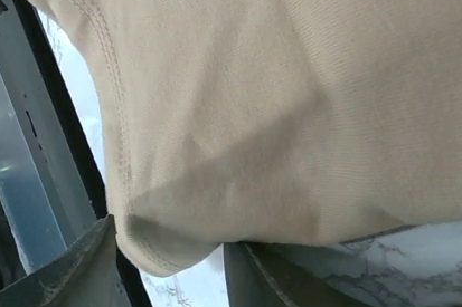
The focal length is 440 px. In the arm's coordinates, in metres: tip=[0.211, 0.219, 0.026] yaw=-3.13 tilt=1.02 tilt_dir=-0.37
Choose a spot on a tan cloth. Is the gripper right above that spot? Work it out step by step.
Tan cloth: at (312, 69)
Spot straight below the gripper: (169, 232)
Offset right in the image ≈ 0.044 m
Offset up in the image ≈ 0.067 m
Image right, in the arm's axes = (cos(yaw), sin(yaw)) = (cos(-3.13), sin(-3.13)) = (-1.000, -0.012)
Image up, in the arm's axes = (-sin(yaw), cos(yaw)) = (0.012, -1.000)
Move = offset right × image right + offset up × image up = 0.044 × (-1.000, -0.012) + 0.067 × (0.012, -1.000) = (-0.043, -0.068) m
Goal = tip + move = (0.211, 0.219) + (-0.043, -0.068) = (0.168, 0.151) m
Distance to move = √((-0.043)² + (-0.068)²) = 0.080 m
Lined up (within 0.02 m)? 0.080 ≥ 0.02, so no
